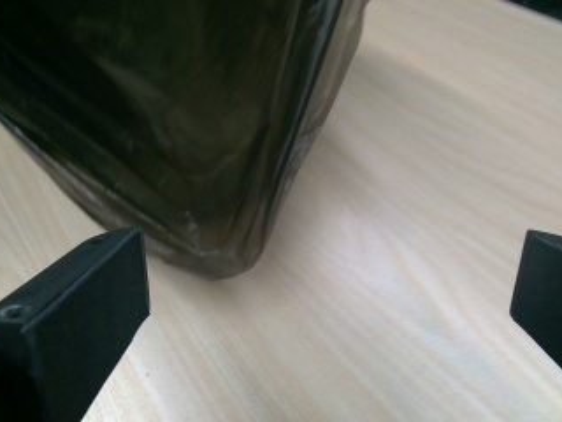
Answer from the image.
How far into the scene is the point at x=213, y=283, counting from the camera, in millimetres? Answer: 215 mm
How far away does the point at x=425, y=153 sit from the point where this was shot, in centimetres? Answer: 27.2 cm
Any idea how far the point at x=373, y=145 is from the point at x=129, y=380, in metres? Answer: 0.214 m
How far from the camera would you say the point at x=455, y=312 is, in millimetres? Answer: 198 mm
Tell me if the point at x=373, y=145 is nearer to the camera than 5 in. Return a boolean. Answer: False
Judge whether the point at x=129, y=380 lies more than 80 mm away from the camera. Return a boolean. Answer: True
